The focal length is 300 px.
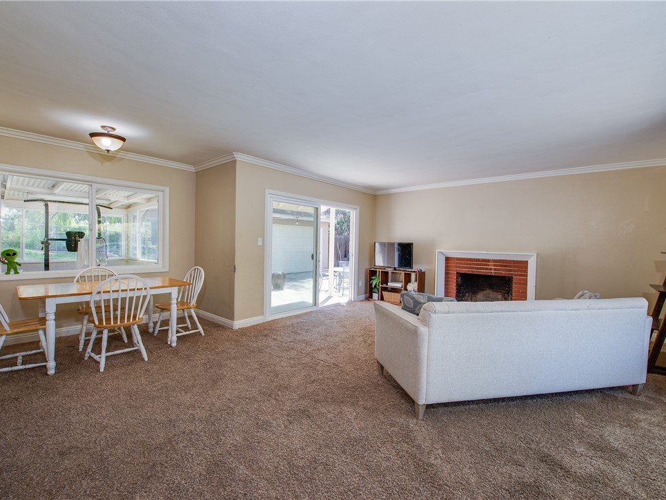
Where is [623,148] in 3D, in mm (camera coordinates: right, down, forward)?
(3447, -1215, 3809)

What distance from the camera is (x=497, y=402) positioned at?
2.46 meters

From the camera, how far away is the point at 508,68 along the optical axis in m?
2.12

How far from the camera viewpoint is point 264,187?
14.8 ft

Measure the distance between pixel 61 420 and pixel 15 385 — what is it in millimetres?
940

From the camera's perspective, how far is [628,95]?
8.24 ft

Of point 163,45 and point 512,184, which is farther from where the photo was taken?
point 512,184

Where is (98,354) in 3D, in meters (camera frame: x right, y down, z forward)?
(-2.52, 1.12, 3.13)

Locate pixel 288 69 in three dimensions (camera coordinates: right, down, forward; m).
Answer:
(-0.32, -1.25, 2.09)

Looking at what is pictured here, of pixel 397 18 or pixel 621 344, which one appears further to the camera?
pixel 621 344

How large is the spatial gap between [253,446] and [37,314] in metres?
3.61

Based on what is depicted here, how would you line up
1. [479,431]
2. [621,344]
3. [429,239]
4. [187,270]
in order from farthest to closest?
[429,239] → [187,270] → [621,344] → [479,431]

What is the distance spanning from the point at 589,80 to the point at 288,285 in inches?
166

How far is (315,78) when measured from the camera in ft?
7.25

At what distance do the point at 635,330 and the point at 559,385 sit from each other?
766 mm

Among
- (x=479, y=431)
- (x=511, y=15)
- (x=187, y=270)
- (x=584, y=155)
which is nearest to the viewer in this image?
(x=511, y=15)

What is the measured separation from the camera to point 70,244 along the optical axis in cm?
379

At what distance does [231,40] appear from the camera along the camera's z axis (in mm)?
1787

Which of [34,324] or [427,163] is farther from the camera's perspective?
[427,163]

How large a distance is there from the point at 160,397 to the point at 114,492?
0.94m

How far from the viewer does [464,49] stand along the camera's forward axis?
1.89m

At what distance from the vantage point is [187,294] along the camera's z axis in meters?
4.24

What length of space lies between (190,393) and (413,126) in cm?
321
